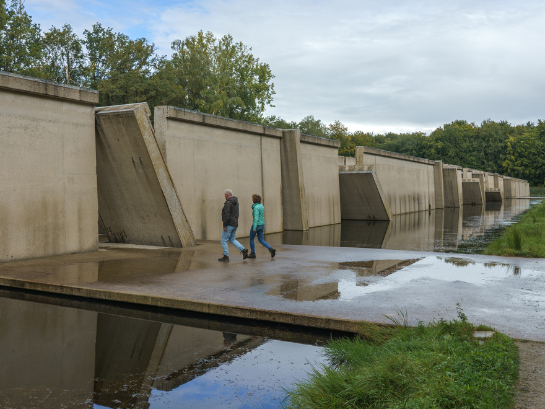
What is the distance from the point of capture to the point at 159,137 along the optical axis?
14.3 meters

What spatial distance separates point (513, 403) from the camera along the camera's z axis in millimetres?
3638

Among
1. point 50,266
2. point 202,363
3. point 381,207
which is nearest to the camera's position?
point 202,363

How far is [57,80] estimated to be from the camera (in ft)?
151

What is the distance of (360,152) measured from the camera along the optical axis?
2663 cm

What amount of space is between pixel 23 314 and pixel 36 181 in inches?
188

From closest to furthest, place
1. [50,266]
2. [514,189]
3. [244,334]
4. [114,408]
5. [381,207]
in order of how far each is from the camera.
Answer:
1. [114,408]
2. [244,334]
3. [50,266]
4. [381,207]
5. [514,189]

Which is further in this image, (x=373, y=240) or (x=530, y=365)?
(x=373, y=240)

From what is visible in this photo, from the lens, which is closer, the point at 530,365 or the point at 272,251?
the point at 530,365

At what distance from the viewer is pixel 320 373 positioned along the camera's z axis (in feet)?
14.2

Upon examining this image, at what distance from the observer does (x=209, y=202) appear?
1599 centimetres

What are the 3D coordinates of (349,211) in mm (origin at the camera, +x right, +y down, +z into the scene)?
(4092, 344, 27143)

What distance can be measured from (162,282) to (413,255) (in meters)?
6.05

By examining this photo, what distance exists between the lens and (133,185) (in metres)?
12.8

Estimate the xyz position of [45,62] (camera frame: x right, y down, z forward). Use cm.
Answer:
(-1940, -1212, 4500)

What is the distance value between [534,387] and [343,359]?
1777 millimetres

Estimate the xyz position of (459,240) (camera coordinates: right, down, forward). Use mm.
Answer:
(6250, 1192, 16994)

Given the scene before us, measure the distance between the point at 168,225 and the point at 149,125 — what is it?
251cm

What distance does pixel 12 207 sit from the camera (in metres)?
10.6

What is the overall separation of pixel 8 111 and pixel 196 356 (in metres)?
7.69

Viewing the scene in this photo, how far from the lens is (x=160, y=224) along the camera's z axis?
13104mm

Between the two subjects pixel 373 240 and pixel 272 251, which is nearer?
pixel 272 251

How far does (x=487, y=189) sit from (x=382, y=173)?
33977mm
